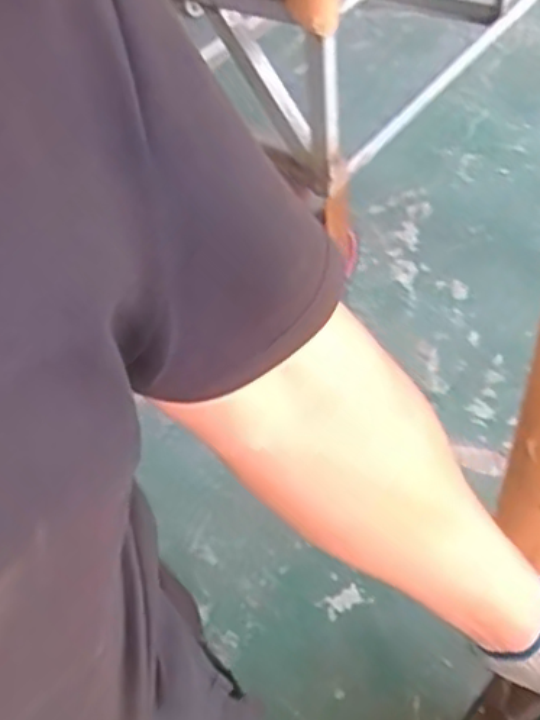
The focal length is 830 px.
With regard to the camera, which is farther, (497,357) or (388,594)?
(497,357)

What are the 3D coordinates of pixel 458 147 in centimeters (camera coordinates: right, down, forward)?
(53.4, -60.4, 235.2)

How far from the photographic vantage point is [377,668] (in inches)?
55.72

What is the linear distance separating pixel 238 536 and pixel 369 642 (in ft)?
1.05

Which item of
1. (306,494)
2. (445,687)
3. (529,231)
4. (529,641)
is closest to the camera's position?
(306,494)

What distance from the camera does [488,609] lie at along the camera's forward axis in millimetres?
495

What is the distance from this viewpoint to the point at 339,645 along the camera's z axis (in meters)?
1.46

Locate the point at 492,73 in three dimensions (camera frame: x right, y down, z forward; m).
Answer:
(0.707, -0.909, 2.626)

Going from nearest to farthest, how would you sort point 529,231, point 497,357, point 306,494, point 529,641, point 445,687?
1. point 306,494
2. point 529,641
3. point 445,687
4. point 497,357
5. point 529,231

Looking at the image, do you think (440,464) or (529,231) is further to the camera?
(529,231)

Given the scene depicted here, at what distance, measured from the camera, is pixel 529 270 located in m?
2.01

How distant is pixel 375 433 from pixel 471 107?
228.3 cm

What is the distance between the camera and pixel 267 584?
1.55m

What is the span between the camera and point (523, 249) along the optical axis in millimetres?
2067

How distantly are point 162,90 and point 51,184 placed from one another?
0.06 meters

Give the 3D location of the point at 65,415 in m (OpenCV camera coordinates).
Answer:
(-0.058, 0.016, 0.237)

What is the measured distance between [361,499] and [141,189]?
239 mm

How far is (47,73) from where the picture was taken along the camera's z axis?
0.754ft

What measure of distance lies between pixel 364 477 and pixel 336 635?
1.11 metres

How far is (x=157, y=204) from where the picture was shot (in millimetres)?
273

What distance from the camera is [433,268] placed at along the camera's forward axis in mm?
2076

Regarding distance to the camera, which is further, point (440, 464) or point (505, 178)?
point (505, 178)

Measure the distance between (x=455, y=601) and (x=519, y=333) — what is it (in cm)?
142.1
